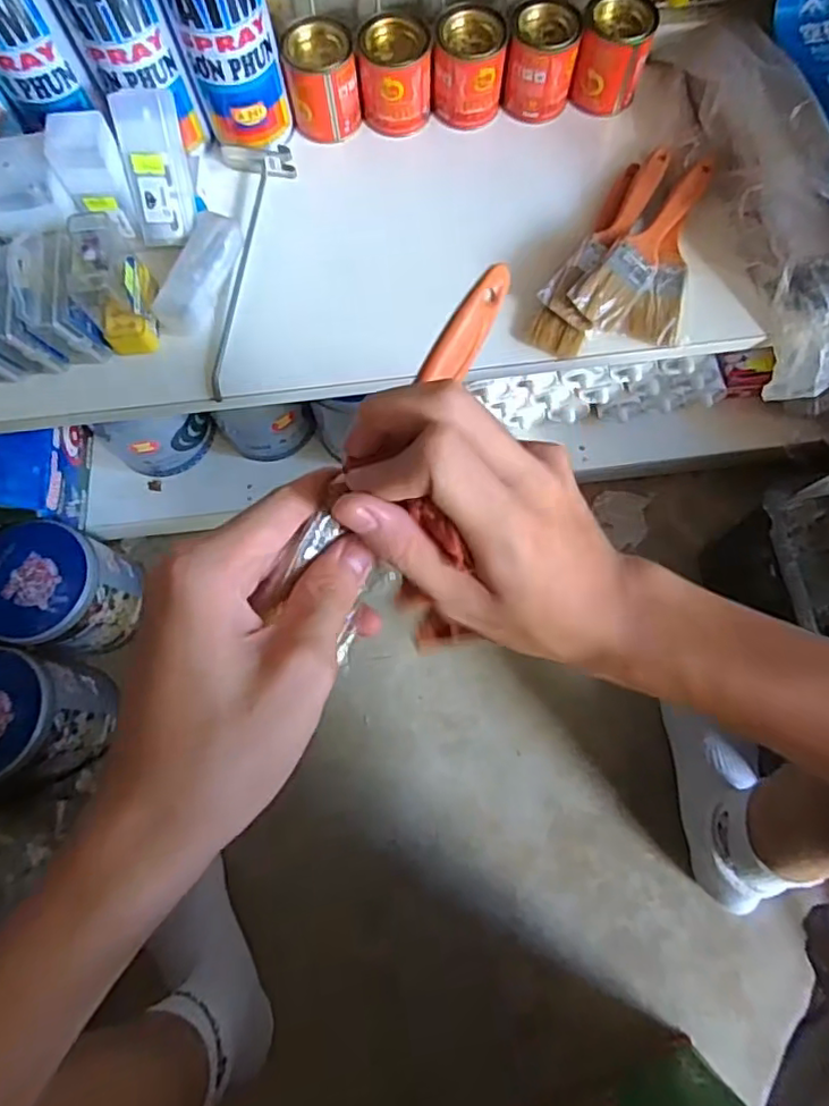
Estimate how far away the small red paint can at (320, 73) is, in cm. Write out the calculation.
Edge pixels: (309, 17), (333, 144)
Actual size ≈ 10.0 cm
Apparent size = √((333 − 309)² + (144 − 17)²) = 129 px
Focal length ≈ 660 px
Depth = focal length × actual size ÷ apparent size = 660 × 10.0 ÷ 129 = 51.2 cm
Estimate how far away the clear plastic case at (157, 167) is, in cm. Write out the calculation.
Edge pixels: (137, 88), (180, 245)
Actual size ≈ 11.6 cm
Apparent size = √((180 − 137)² + (245 − 88)²) = 163 px
Depth = focal length × actual size ÷ apparent size = 660 × 11.6 ÷ 163 = 47.0 cm
